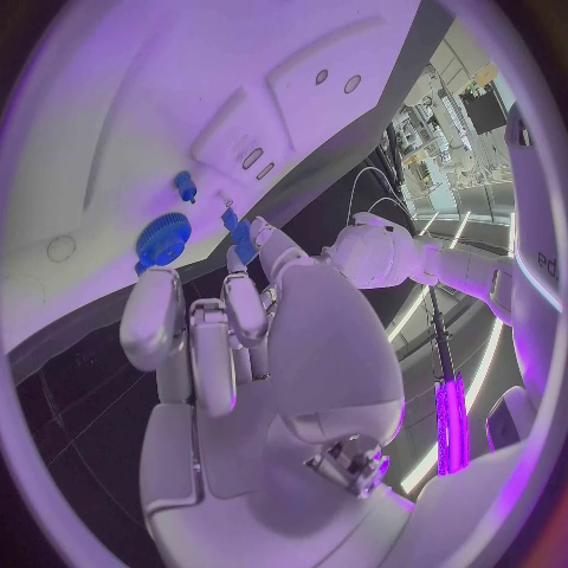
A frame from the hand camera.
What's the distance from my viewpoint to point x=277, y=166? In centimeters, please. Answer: 18 cm
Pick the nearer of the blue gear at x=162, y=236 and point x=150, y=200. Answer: point x=150, y=200
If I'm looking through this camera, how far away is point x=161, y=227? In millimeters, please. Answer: 118 mm
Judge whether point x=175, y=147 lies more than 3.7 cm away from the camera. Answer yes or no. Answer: yes
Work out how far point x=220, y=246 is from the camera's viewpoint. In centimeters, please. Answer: 33 cm
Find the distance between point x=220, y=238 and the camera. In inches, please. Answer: 11 in
